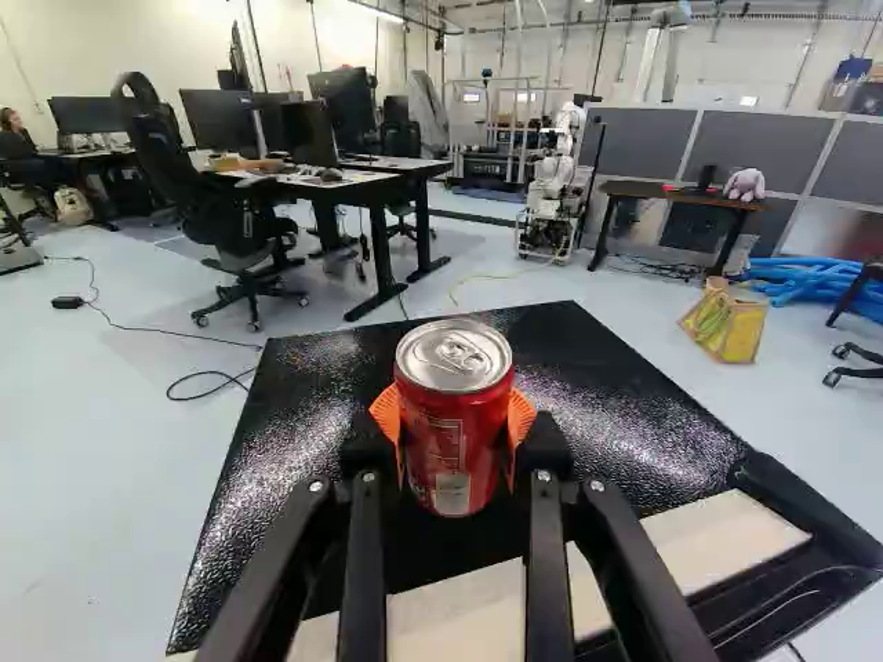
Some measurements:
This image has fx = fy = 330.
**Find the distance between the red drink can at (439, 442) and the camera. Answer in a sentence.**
The estimated depth of the red drink can at (439, 442) from the camera is 160 mm.

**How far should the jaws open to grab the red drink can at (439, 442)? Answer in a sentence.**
From the image, the width of the red drink can at (439, 442) is estimated at 50 mm.

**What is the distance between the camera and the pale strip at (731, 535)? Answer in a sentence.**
The distance from the camera to the pale strip at (731, 535) is 235 mm.

